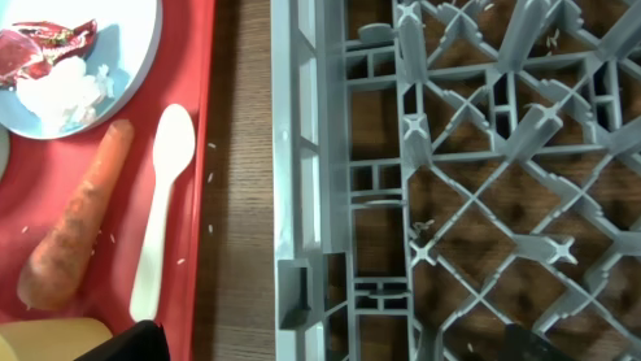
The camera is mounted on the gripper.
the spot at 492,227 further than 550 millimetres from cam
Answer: no
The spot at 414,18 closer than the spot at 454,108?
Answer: yes
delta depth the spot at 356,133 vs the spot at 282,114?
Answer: 91 millimetres
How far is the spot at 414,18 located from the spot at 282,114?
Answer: 71 millimetres
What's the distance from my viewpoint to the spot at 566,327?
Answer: 232 millimetres
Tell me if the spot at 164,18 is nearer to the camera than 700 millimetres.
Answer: yes
